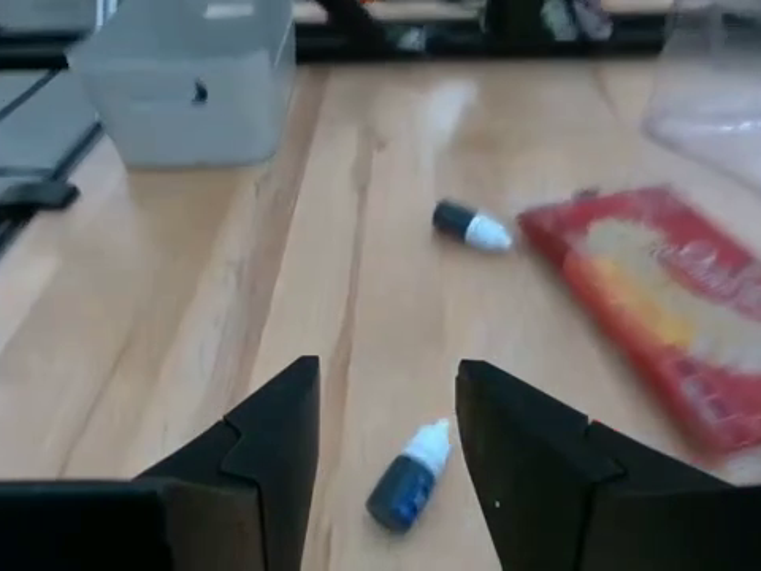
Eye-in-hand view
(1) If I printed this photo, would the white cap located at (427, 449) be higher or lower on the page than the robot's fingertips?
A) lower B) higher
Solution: A
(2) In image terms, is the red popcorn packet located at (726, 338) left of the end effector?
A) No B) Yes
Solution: A
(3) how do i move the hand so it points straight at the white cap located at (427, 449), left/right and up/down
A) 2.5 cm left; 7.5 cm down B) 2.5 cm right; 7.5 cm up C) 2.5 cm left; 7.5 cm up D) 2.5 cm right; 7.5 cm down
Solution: D
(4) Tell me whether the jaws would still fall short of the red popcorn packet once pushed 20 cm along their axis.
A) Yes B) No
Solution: B
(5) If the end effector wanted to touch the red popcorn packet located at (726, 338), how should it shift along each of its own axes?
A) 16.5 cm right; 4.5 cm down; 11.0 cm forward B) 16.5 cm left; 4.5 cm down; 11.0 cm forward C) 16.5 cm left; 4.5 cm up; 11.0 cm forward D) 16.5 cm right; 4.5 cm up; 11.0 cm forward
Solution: A
